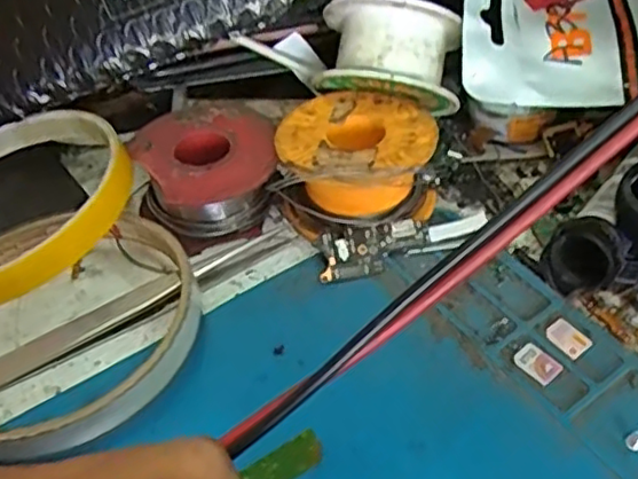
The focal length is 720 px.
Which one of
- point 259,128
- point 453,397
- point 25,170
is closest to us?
point 453,397

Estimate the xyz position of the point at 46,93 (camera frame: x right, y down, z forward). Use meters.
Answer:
(-0.094, -0.050, 0.255)

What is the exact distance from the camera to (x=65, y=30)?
24.6 cm

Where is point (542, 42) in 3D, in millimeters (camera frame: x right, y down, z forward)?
(77, -67, 242)

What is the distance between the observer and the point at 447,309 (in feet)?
0.724

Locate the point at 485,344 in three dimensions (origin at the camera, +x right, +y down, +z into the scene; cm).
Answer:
(4.9, 3.1, 21.0)

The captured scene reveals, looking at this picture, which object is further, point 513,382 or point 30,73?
point 30,73

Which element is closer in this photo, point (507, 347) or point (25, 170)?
point (507, 347)

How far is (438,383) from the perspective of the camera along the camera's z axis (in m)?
0.202

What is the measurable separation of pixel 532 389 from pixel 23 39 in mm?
199

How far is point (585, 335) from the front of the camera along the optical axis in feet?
0.684

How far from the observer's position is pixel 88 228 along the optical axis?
0.698ft

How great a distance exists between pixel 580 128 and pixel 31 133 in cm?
20.0

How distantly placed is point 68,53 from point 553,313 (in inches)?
7.15

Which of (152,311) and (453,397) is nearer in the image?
(453,397)

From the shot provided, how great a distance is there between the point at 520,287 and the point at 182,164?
117 millimetres

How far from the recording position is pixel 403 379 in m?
0.204

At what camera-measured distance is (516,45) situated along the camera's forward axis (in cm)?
24.2

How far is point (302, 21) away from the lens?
27.8 cm

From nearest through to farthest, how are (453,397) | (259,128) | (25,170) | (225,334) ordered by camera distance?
(453,397) → (225,334) → (259,128) → (25,170)

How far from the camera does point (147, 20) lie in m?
0.248

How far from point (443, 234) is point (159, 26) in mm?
120

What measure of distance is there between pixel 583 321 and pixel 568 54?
91 mm
